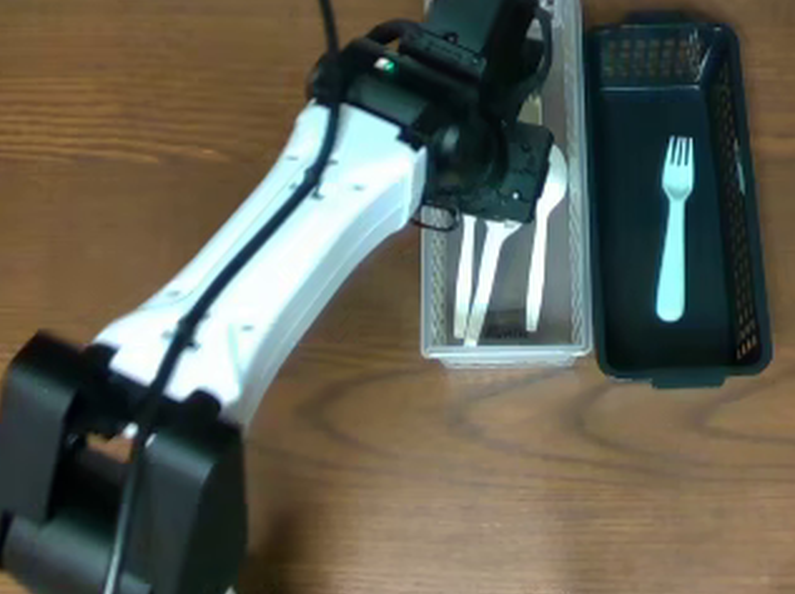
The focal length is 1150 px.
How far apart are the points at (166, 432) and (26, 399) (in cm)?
5.6
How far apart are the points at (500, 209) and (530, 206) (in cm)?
2.0
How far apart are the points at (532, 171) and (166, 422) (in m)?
0.354
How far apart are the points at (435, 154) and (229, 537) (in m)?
0.209
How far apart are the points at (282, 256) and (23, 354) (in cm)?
10.9
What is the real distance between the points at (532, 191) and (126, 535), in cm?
36.4
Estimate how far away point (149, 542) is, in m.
0.435
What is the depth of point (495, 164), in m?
0.708
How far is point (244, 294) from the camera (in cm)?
47.5
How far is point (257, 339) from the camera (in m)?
0.468
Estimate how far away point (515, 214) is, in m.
0.734
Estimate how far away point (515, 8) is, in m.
0.648
